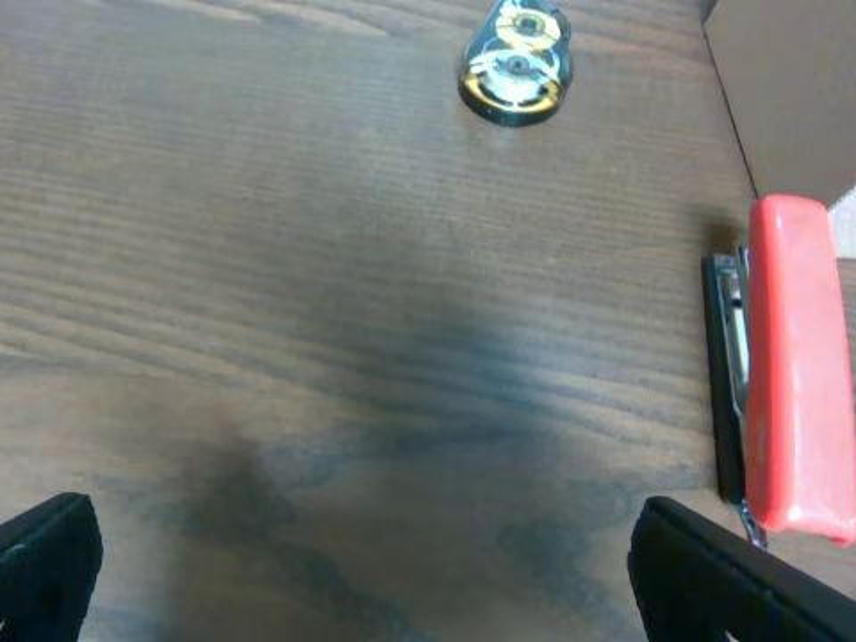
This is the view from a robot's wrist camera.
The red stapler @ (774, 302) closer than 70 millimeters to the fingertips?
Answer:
no
